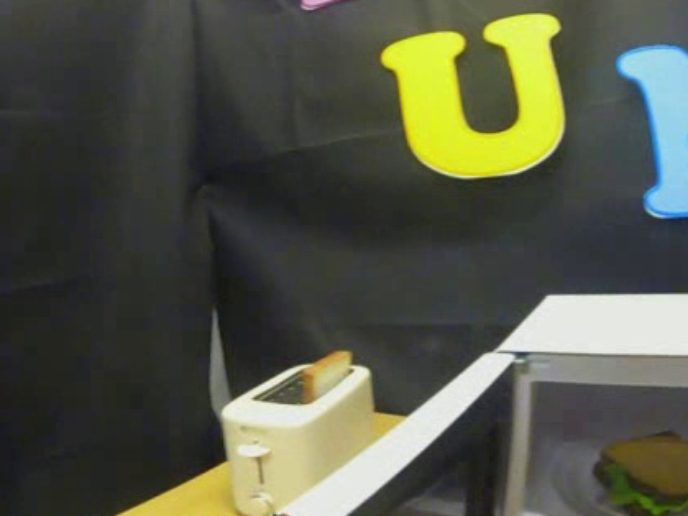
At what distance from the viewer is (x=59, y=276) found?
0.86 m

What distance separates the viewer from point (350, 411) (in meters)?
0.62

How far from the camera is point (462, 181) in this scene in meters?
0.88

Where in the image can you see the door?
(396, 472)

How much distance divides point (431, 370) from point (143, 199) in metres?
0.67

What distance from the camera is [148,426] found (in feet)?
3.23

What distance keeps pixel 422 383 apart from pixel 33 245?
29.33 inches

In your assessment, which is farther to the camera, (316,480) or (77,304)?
(77,304)

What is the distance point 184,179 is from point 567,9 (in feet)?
2.78

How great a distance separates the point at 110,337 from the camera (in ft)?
3.07

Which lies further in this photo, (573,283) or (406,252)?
(406,252)

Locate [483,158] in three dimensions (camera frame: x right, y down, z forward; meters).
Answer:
(0.233, -0.190, 0.860)

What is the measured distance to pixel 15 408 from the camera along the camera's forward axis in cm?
76.3

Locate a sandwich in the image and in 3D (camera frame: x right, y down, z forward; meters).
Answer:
[657, 474], at (0.310, 0.220, 0.412)

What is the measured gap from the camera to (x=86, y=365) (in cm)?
88.7

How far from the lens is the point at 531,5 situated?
0.79m

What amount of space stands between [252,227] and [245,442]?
65.3 centimetres

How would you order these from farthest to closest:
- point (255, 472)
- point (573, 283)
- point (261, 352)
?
1. point (261, 352)
2. point (573, 283)
3. point (255, 472)

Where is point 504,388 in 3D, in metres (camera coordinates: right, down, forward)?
(0.123, 0.108, 0.380)
